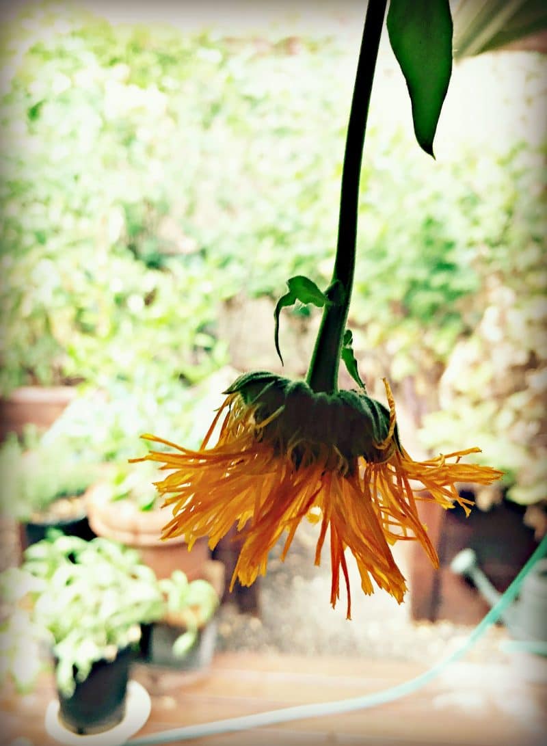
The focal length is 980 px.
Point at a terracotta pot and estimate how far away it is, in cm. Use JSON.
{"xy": [144, 535], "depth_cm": 202.0}
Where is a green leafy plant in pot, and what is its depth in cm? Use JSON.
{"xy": [184, 623], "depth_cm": 211.4}
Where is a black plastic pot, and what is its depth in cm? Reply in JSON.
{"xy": [98, 697], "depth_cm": 196.2}
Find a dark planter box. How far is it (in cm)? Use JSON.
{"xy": [488, 547], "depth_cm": 215.9}
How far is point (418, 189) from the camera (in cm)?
212.8
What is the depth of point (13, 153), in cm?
202.8
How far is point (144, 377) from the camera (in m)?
2.071
